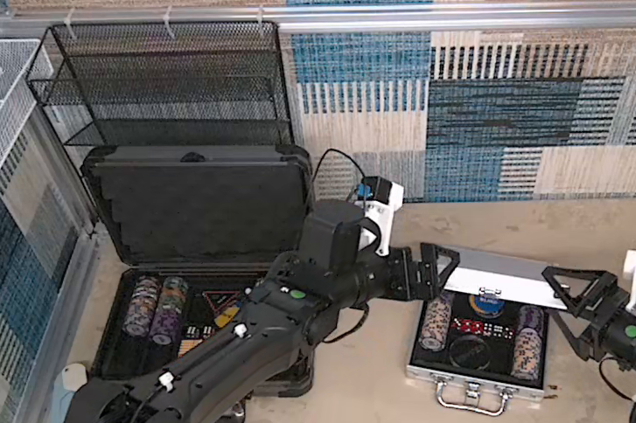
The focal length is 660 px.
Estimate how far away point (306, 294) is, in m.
0.680
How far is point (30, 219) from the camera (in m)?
1.086
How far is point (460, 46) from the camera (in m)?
1.028
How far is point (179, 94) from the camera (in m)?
1.080
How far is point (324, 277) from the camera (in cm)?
69.3
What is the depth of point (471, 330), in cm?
104.0
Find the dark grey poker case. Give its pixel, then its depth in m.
(181, 231), 1.023 m
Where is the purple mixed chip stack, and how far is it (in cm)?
(165, 322), 102.1 cm
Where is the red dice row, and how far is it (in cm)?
(460, 323), 104.1 cm
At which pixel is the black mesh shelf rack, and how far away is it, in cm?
(127, 83), 105.5 cm
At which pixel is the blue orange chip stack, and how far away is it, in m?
(136, 322), 1.022 m
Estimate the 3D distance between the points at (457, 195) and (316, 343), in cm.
66.9
